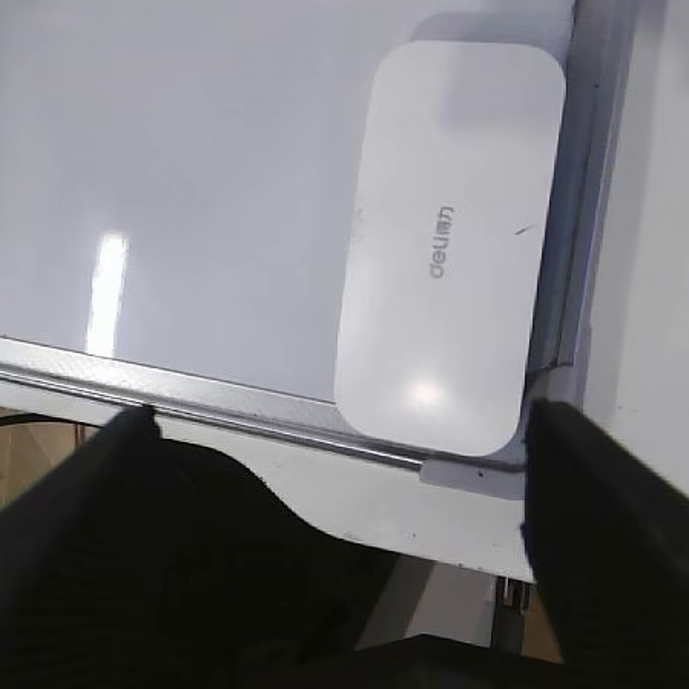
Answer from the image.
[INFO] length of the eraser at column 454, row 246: 13 cm
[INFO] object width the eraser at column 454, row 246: 6 cm
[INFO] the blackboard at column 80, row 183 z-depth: 31 cm
